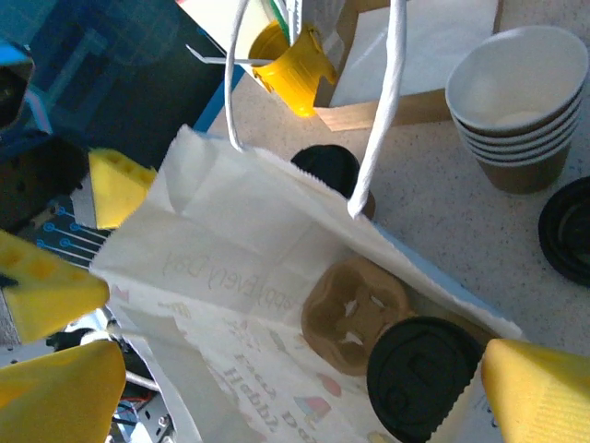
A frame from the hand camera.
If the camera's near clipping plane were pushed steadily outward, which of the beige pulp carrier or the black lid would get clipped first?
The black lid.
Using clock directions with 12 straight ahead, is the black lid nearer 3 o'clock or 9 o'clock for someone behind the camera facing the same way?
3 o'clock.
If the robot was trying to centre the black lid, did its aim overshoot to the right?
No.
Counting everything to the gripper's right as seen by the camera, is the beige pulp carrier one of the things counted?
Yes.
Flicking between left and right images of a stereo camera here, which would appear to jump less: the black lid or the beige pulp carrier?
The beige pulp carrier.
